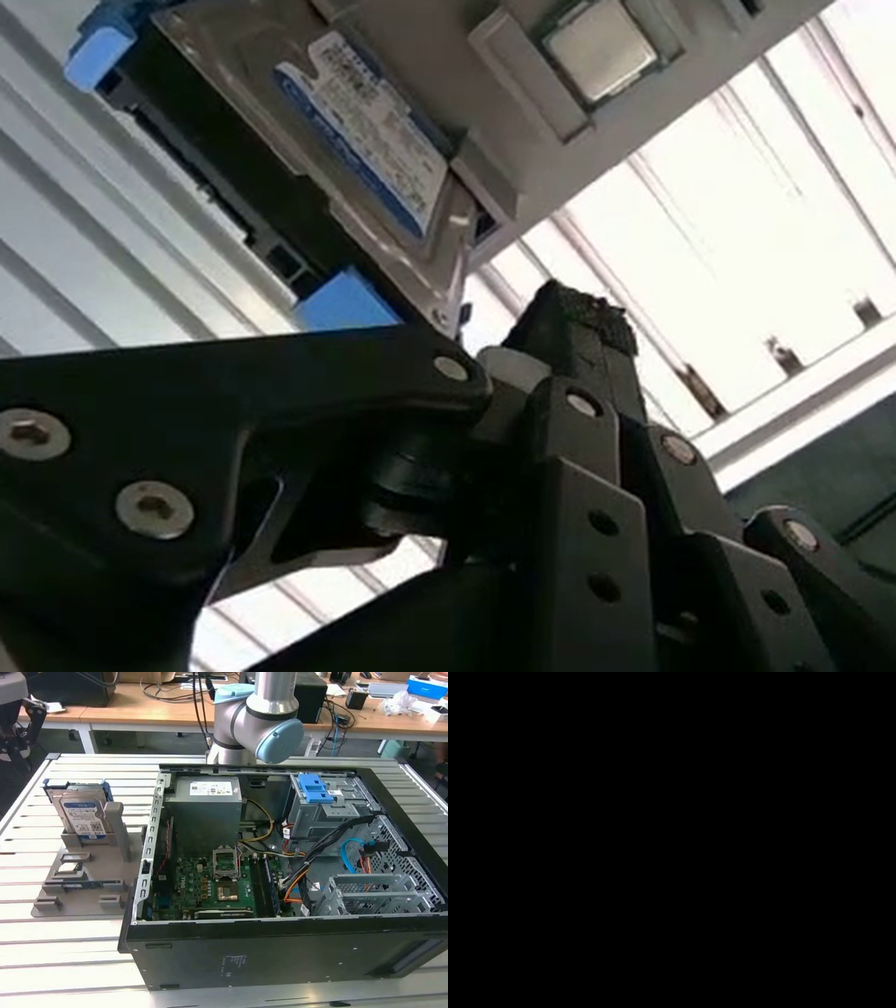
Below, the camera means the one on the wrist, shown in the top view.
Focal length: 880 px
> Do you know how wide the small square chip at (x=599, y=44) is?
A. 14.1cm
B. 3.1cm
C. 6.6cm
B
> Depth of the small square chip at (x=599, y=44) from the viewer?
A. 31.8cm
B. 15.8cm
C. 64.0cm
A
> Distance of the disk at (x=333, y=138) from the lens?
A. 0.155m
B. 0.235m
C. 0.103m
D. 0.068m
B
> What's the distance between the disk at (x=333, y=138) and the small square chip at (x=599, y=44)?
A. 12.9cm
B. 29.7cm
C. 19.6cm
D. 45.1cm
A
